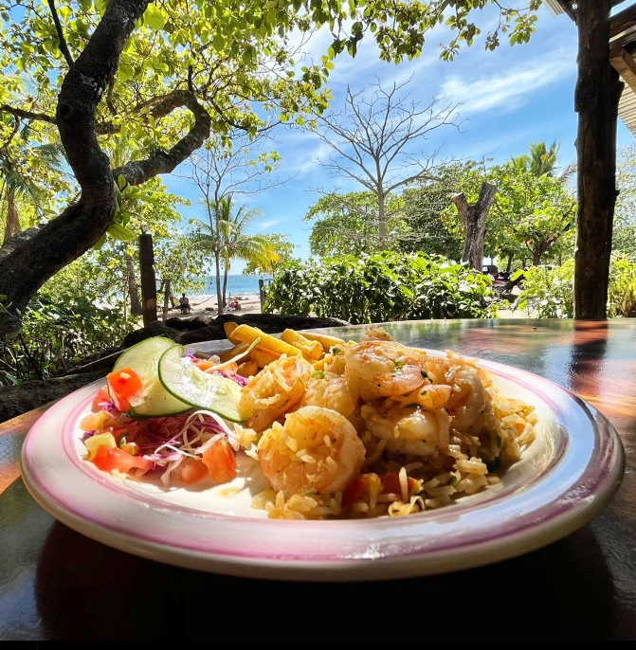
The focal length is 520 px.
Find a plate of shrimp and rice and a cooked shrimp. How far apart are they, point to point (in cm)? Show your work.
Plate of shrimp and rice: at (349, 469), depth ≈ 22.0 cm
Cooked shrimp: at (311, 452), depth ≈ 22.8 cm
Offset across the image ≈ 1.7 cm
Depth offset = 22.8 − 22.0 = 0.8 cm
Distance = √(offset across the image² + depth offset²) = √(1.7² + 0.8²) = 1.9 cm
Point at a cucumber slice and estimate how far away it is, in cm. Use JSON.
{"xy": [200, 386], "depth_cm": 28.9}
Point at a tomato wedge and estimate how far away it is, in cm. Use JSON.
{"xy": [118, 460], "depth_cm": 24.1}
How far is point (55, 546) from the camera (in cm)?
20.8
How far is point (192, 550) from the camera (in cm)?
15.8
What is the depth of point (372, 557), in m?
0.154
